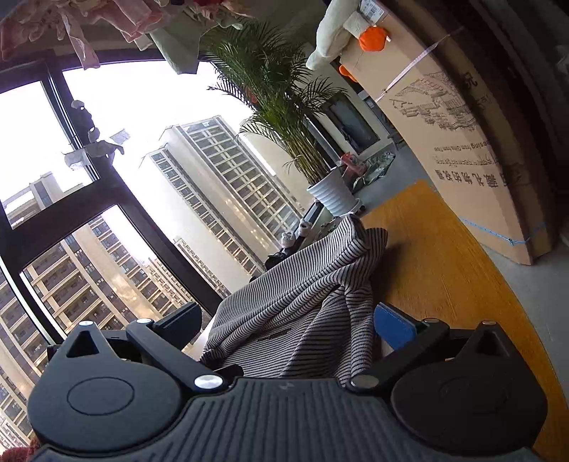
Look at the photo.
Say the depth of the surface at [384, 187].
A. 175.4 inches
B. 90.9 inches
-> B. 90.9 inches
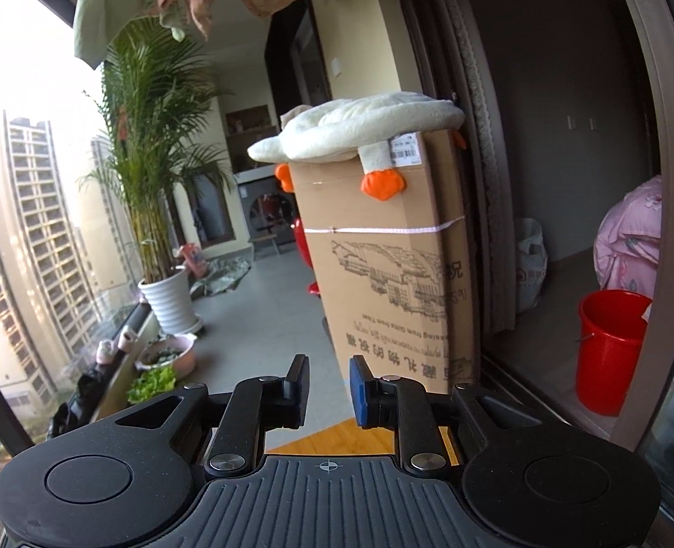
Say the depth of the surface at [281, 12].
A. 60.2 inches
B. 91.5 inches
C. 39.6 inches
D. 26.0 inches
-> B. 91.5 inches
